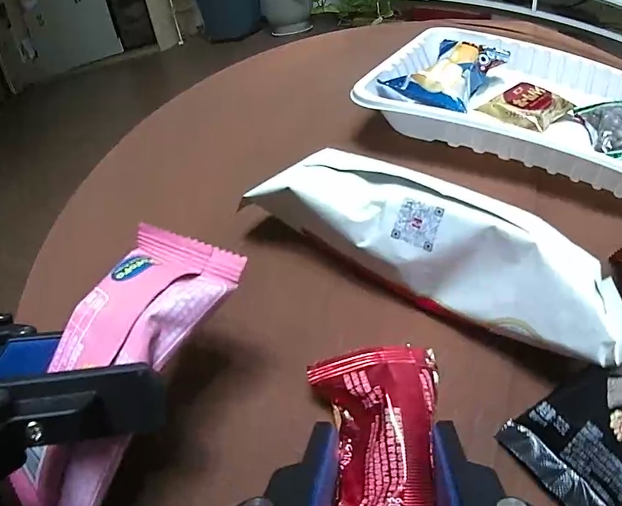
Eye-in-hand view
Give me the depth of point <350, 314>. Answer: 15 cm or so.
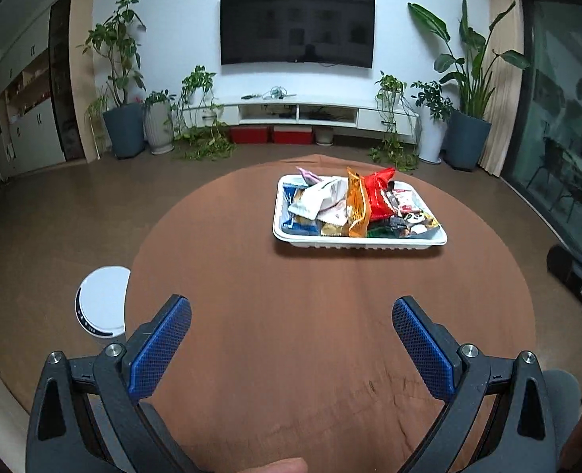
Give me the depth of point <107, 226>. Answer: 119 cm or so.
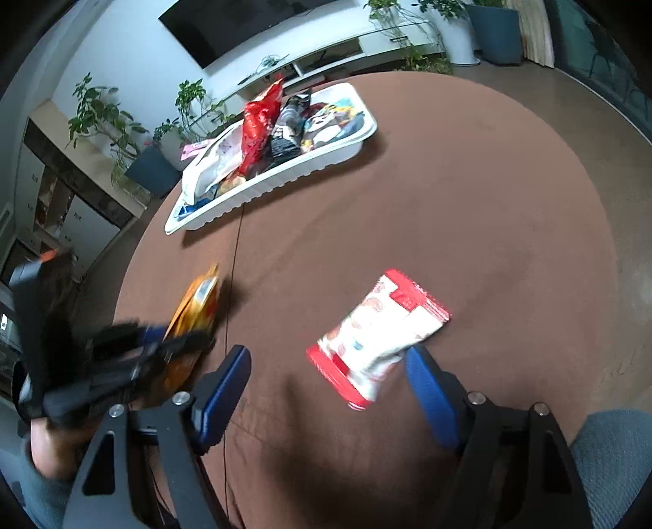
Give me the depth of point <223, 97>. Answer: 149 cm or so.
